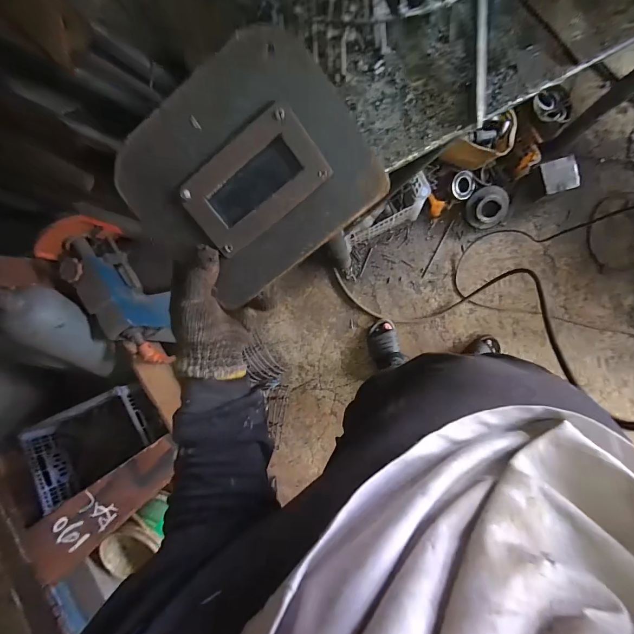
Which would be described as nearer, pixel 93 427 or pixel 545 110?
pixel 545 110

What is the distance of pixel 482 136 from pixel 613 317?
0.758 metres

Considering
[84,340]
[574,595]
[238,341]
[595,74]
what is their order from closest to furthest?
1. [574,595]
2. [238,341]
3. [84,340]
4. [595,74]

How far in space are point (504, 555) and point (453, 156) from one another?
110.0cm

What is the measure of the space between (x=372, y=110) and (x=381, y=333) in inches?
36.66

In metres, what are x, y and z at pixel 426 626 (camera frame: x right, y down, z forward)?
(0.042, 0.118, 0.129)

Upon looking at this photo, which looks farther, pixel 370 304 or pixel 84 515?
pixel 370 304

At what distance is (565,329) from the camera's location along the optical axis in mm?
1146

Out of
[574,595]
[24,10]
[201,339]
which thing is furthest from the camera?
[24,10]

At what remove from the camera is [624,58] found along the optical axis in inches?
40.96

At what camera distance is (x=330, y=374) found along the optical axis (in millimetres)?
1290

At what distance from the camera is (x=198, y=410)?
351 millimetres

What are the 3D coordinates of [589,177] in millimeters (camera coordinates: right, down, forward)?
(874, -448, 1088)

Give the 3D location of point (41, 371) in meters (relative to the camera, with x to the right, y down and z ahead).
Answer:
(-0.958, 0.189, 1.178)

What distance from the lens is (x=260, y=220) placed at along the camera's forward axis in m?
0.333

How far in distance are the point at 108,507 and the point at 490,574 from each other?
95.3 cm

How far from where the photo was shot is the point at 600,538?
0.550 ft

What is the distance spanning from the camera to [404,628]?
123 mm

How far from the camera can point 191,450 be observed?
0.344 metres

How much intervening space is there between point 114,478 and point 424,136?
99.9 cm

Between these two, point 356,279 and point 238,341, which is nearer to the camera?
point 238,341

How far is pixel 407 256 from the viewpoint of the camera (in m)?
1.227

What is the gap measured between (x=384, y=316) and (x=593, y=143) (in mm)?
845
